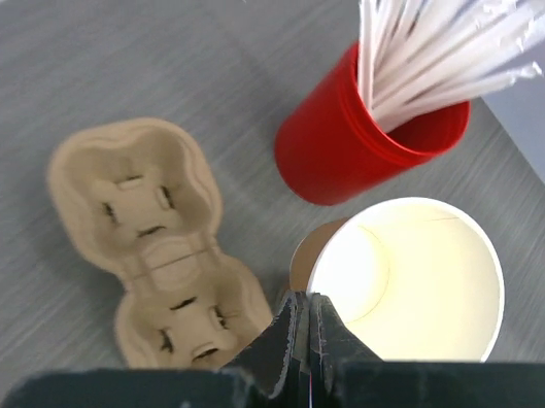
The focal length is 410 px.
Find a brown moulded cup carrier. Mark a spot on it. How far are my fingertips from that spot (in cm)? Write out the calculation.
Where the fingertips would meet: pixel (308, 299), depth ≈ 14.9 cm
Brown moulded cup carrier: pixel (136, 195), depth ≈ 32.2 cm
Forward = object depth - fingertip depth = 32.2 - 14.9 = 17.3 cm
Right of the fingertips ≈ -14.1 cm
Down from the fingertips ≈ -6.1 cm
Straight-line distance = sqrt(forward^2 + right^2 + down^2) = sqrt(17.3^2 + (-14.1)^2 + (-6.1)^2) = 23.1 cm
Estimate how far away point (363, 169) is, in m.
0.320
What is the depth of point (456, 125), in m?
0.314
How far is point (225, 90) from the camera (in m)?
0.389
